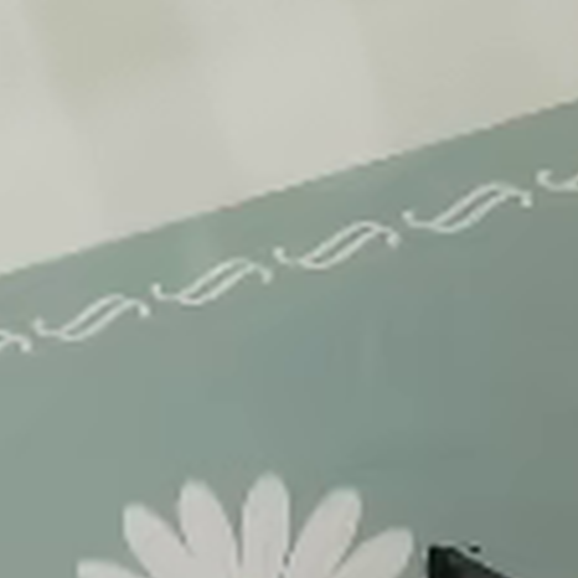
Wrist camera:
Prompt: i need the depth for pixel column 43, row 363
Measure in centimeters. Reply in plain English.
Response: From the lens, pixel column 43, row 363 is about 34.4 cm away.

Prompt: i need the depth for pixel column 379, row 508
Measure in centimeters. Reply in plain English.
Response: From the lens, pixel column 379, row 508 is about 34.7 cm away.

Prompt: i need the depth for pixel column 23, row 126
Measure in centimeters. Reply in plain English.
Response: From the lens, pixel column 23, row 126 is about 33.1 cm away.

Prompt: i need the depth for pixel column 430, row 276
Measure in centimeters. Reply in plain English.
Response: From the lens, pixel column 430, row 276 is about 33.3 cm away.

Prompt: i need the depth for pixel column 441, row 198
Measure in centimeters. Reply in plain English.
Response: From the lens, pixel column 441, row 198 is about 32.8 cm away.

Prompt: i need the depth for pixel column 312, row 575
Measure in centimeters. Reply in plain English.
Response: From the lens, pixel column 312, row 575 is about 35.2 cm away.

